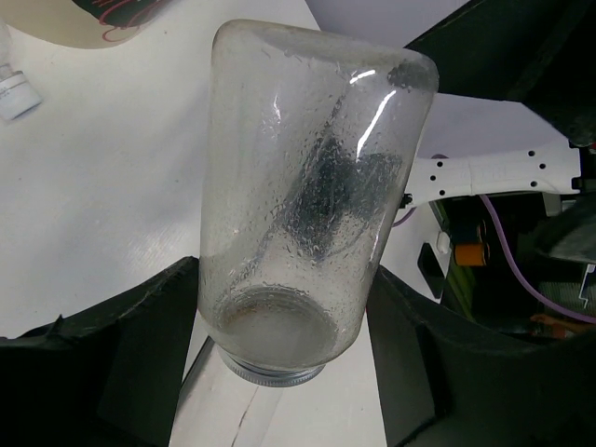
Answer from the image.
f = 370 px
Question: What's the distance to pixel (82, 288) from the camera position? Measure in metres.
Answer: Approx. 0.315 metres.

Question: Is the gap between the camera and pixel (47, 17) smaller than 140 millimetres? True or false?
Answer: False.

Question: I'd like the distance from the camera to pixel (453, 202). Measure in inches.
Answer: Approx. 135.1 inches.

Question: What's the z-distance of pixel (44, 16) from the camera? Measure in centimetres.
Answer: Approx. 27.4 centimetres.

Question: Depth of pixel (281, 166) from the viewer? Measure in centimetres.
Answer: Approx. 10.2 centimetres.

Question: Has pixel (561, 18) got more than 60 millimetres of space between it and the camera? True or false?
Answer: True.

